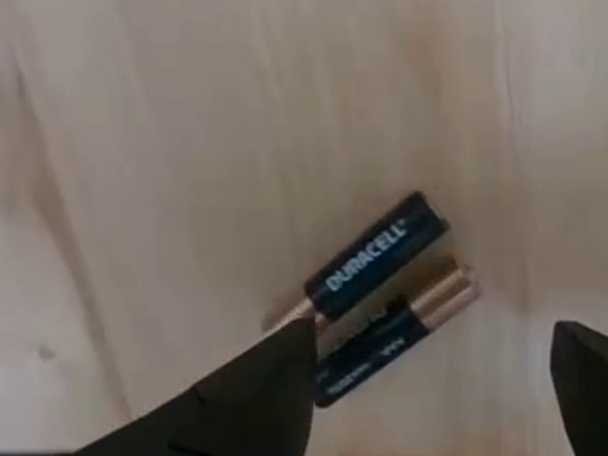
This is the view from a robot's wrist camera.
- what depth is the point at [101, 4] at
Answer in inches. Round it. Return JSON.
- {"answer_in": 4}
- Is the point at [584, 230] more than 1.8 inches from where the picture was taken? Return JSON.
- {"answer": true}
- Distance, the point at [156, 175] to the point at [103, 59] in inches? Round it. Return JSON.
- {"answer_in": 1}
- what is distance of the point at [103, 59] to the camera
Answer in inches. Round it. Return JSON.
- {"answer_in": 4}
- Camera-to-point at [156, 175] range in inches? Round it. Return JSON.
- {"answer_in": 5}
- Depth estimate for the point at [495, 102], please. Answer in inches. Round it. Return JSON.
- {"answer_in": 4}
